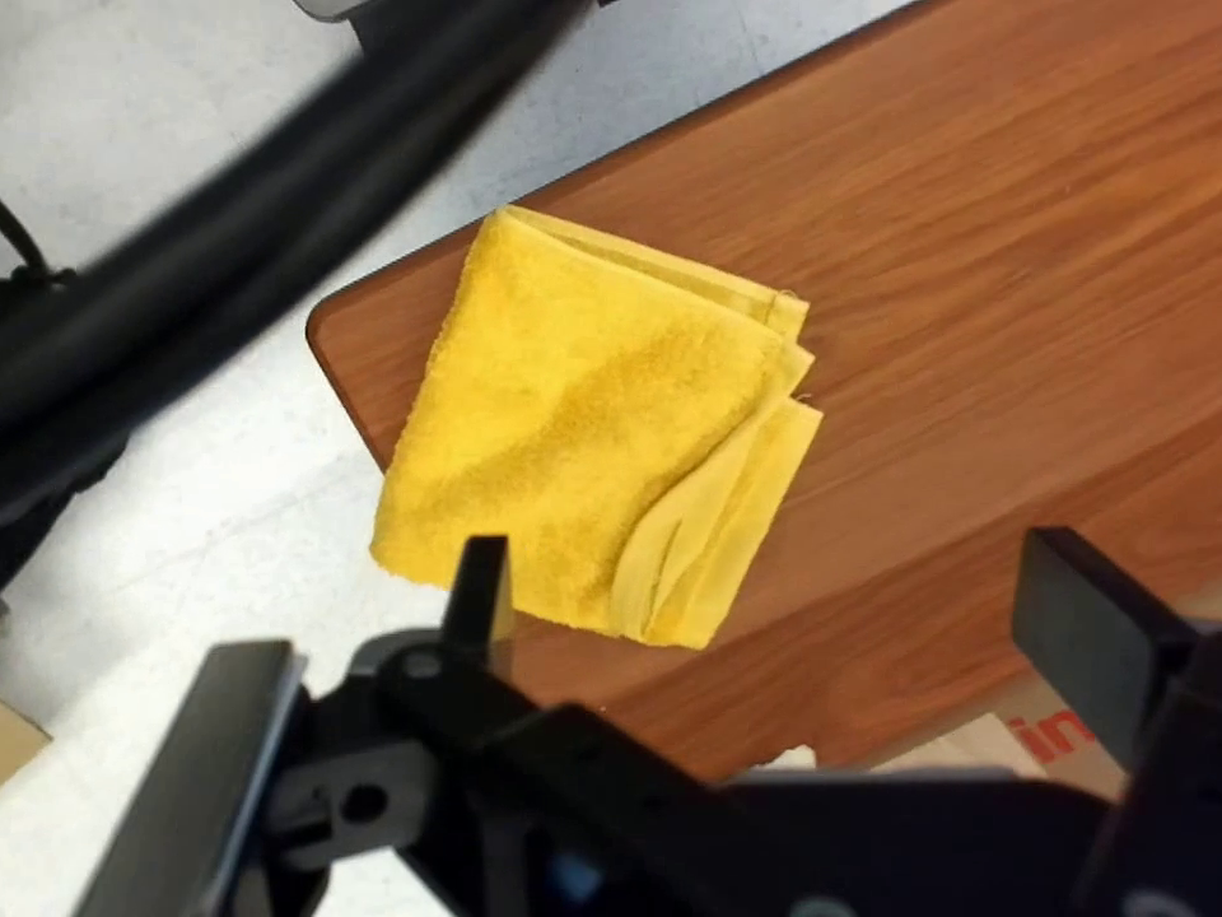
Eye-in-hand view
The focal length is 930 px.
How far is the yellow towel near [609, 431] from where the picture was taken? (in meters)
0.405 meters
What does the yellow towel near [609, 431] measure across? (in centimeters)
16.6 centimeters
